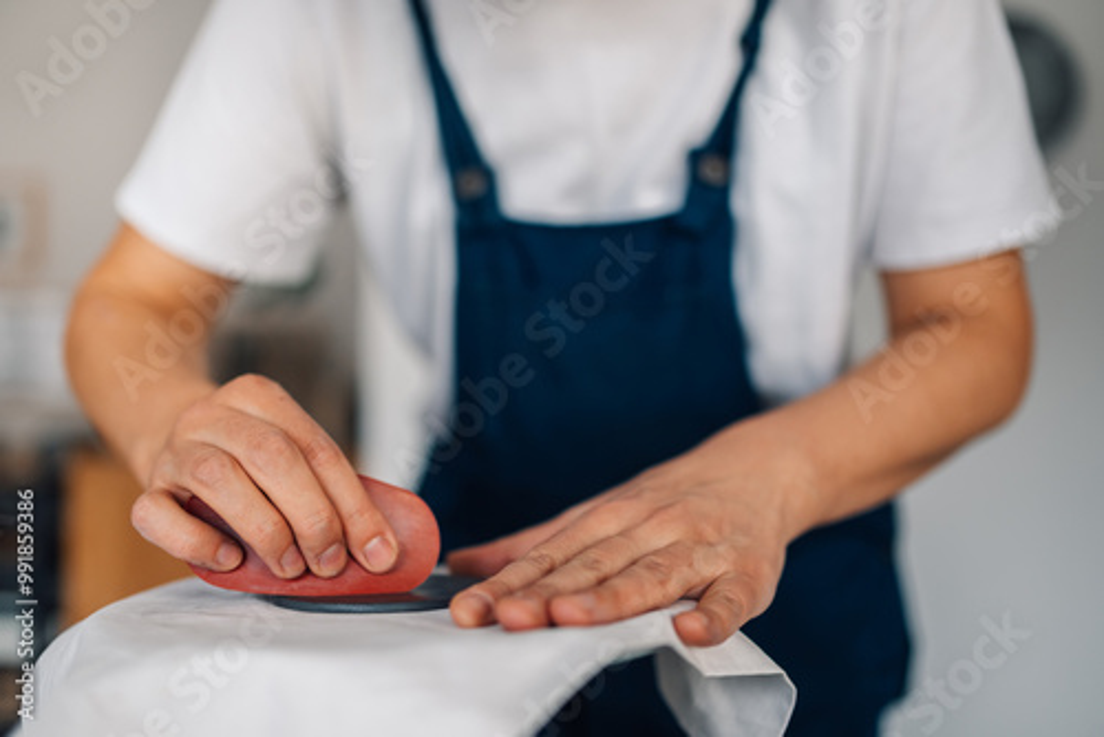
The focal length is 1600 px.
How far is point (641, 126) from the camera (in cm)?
100.4
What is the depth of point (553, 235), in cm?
99.3
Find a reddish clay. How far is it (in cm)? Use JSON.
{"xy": [354, 574], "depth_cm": 73.4}
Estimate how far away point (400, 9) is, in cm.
101.9
